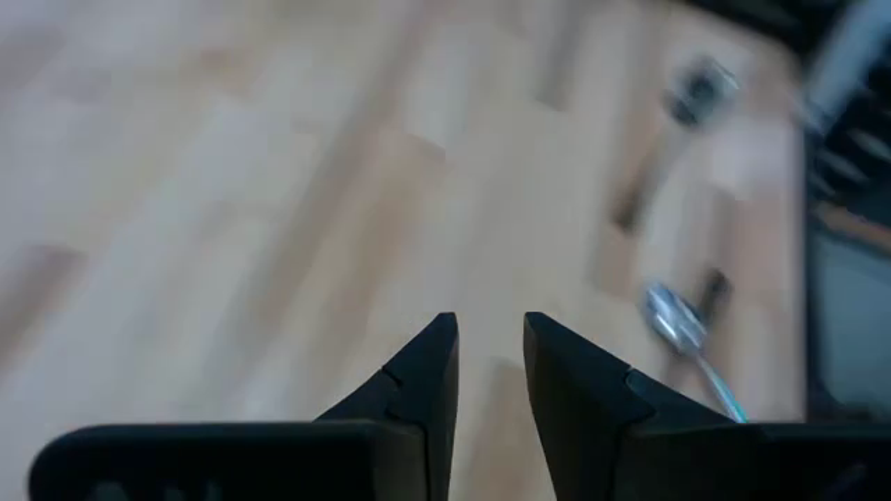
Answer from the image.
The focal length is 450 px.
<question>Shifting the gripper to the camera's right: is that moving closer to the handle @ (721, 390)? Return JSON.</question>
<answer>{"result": "yes"}</answer>
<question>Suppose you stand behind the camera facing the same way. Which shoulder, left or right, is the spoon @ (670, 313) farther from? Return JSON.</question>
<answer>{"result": "left"}</answer>
